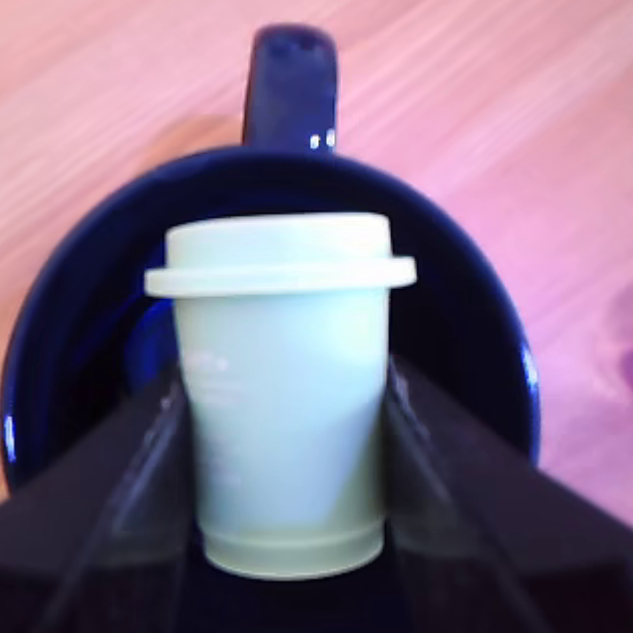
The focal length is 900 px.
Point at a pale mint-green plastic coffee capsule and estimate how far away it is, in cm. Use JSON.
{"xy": [283, 387], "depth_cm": 10.6}
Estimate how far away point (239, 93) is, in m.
0.249
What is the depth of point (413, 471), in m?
0.101
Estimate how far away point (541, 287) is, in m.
0.240
